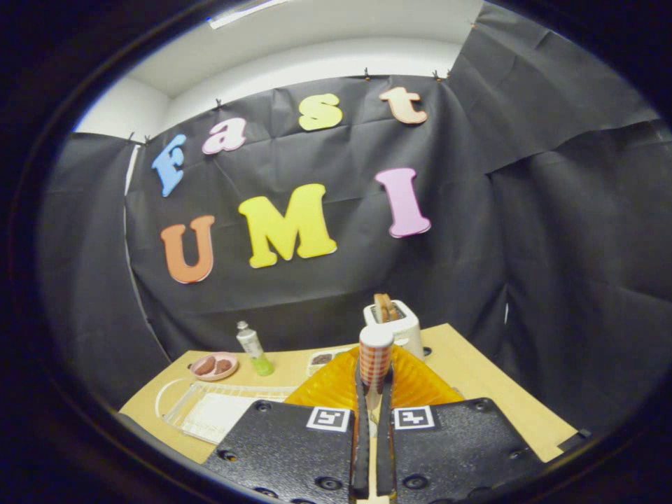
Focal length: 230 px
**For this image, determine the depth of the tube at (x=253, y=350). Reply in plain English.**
The distance between the lens and the tube at (x=253, y=350) is 57.9 cm.

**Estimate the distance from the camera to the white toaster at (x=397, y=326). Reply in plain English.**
From where the picture was taken, the white toaster at (x=397, y=326) is about 49.4 cm away.

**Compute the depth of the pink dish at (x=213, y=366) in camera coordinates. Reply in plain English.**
The pink dish at (x=213, y=366) sits 61.6 cm from the camera.

